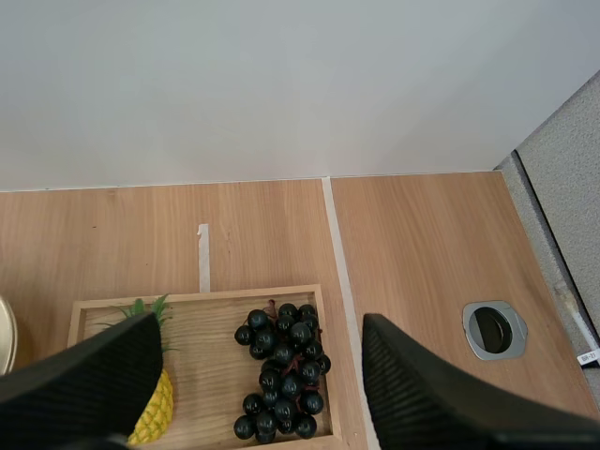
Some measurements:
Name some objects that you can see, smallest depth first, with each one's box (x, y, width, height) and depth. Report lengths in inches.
yellow toy pineapple: [121, 295, 52, 150], 12.1 in
black grape bunch: [233, 300, 98, 143], 14.0 in
wooden tray: [68, 285, 274, 165], 14.8 in

